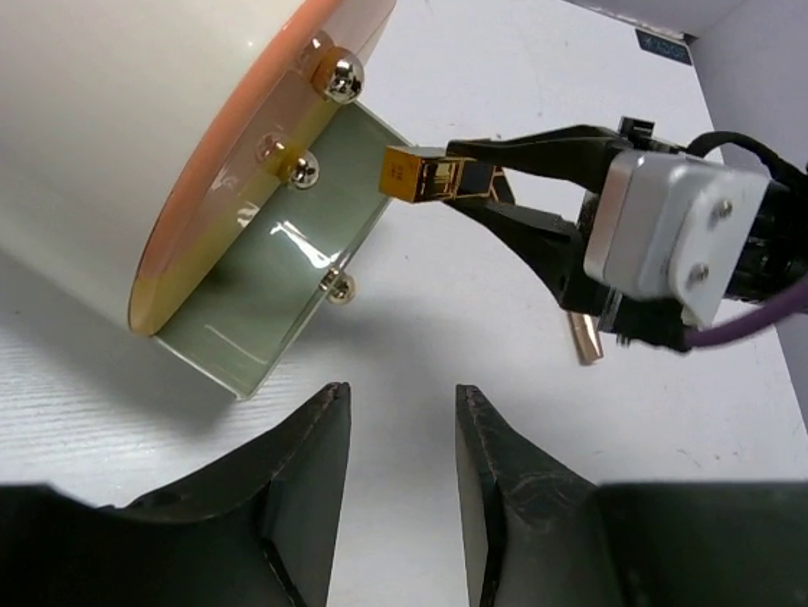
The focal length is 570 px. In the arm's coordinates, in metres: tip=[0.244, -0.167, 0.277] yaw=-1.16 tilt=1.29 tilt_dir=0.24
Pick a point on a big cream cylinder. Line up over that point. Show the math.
Big cream cylinder: at (130, 100)
Spot straight below the gripper: (215, 481)
Gap right in the picture ≈ -0.078 m
Gap up in the picture ≈ 0.091 m
Picture right, in the arm's axes = (cos(yaw), sin(yaw)) = (cos(-1.16), sin(-1.16)) = (0.399, -0.917)
Picture up, in the arm's axes = (-sin(yaw), cos(yaw)) = (0.917, 0.399)
Move = gap right * picture right + gap up * picture up = -0.078 * (0.399, -0.917) + 0.091 * (0.917, 0.399) = (0.052, 0.108) m
Goal = tip + move = (0.244, -0.167) + (0.052, 0.108) = (0.296, -0.059) m
Length of the move = sqrt(0.052^2 + 0.108^2) = 0.120 m
Lined up already (within 0.02 m)? 0.120 >= 0.02, so no
